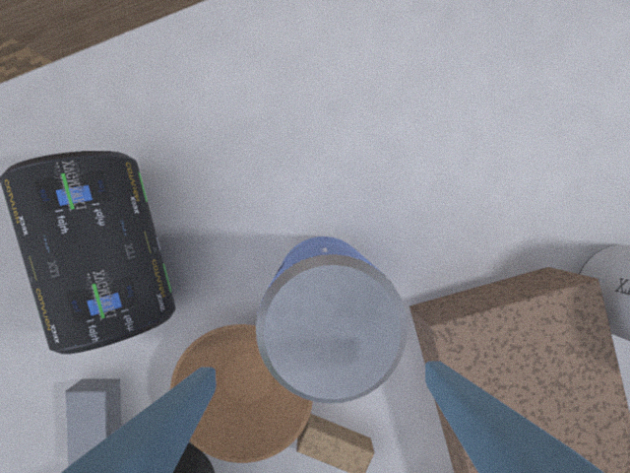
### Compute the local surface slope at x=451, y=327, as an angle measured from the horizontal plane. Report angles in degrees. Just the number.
1

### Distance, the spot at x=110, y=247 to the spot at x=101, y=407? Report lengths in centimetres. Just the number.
13

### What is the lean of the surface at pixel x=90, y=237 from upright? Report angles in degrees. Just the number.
63

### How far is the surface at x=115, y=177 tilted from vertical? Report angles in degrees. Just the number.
27

